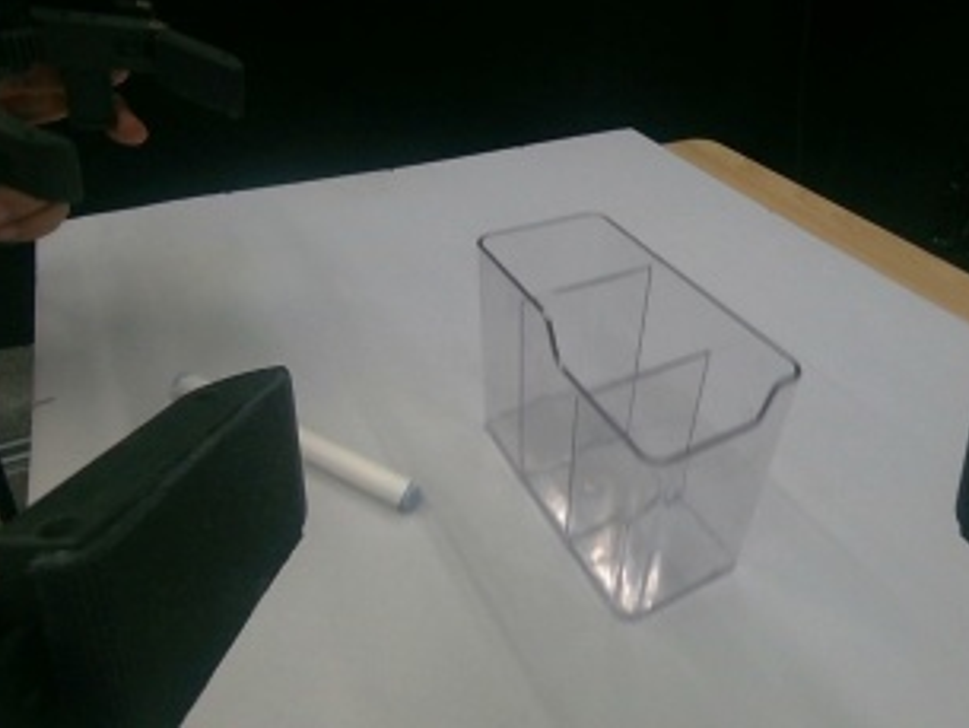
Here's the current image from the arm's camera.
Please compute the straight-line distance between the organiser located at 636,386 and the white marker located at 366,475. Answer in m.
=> Around 0.125 meters.
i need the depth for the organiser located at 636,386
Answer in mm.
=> It's 253 millimeters away.
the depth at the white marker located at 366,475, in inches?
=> The depth is 11.6 inches.
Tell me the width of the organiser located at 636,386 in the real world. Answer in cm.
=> I'd estimate 15.5 centimeters.
